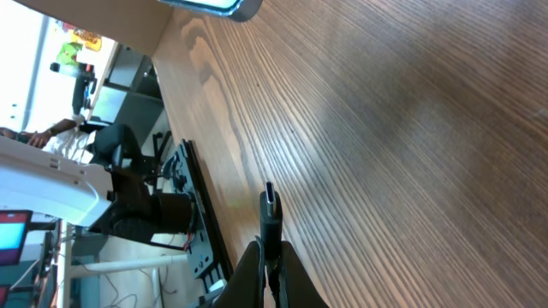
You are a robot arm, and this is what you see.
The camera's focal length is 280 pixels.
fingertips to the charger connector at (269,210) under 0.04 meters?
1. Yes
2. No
1

